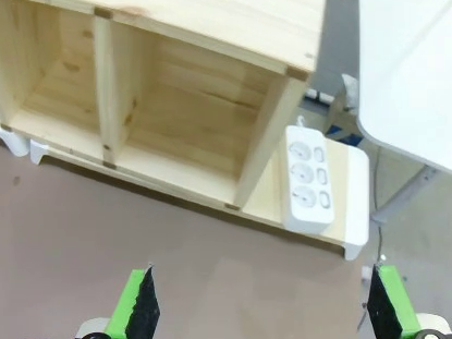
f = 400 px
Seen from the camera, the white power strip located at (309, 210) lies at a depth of 56.3cm.
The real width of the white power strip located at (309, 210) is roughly 7.3cm.
